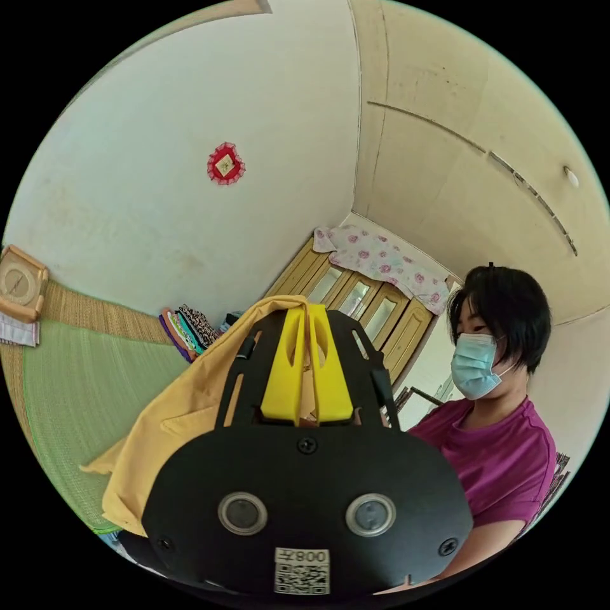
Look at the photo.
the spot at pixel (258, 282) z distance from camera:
2.2 metres.
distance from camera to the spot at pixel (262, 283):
2.3 metres.
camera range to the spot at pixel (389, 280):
2.1 metres.
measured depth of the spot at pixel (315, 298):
2.3 metres.
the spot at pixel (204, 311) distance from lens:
1.6 metres.
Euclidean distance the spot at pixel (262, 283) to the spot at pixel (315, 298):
0.7 metres.
